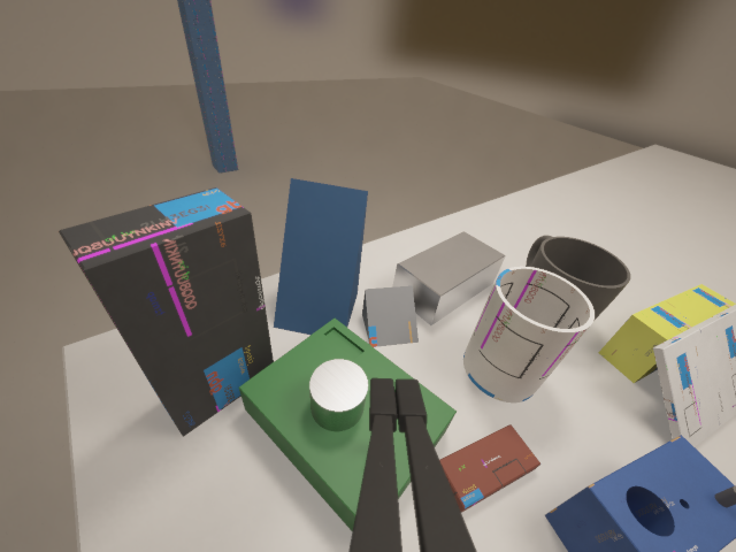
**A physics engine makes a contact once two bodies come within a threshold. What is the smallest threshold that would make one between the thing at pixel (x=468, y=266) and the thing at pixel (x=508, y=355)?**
3.5 cm

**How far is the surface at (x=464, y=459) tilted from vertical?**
90 degrees

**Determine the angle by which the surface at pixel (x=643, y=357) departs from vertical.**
0 degrees

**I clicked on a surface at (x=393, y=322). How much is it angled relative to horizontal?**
40 degrees

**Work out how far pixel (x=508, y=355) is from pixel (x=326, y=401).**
12.8 cm

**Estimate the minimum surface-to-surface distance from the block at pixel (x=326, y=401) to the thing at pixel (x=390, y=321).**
1.7 cm

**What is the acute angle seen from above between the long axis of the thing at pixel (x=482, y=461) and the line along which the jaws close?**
26 degrees

